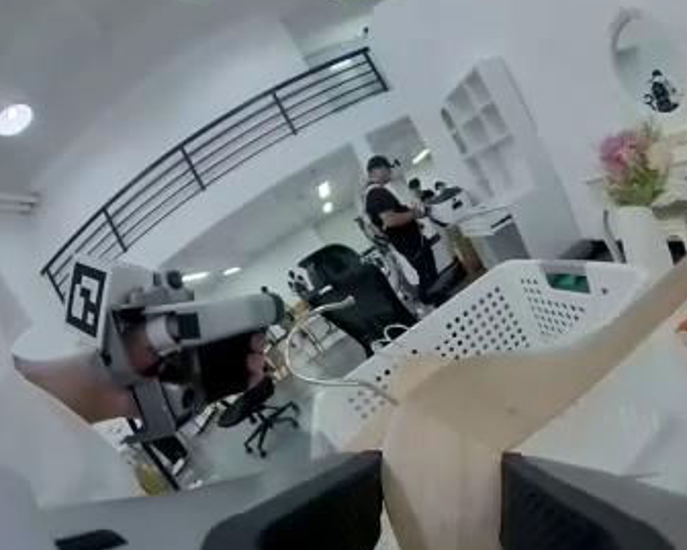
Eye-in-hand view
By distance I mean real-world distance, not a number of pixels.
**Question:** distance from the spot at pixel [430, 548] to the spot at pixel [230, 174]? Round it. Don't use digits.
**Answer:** sixteen feet

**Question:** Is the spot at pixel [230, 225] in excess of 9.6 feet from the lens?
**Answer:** yes

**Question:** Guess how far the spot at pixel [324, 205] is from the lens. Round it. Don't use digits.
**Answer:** sixteen feet

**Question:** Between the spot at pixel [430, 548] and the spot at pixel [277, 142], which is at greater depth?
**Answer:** the spot at pixel [277, 142]

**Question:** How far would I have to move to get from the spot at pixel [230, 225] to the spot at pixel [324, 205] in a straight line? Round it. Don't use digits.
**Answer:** five feet

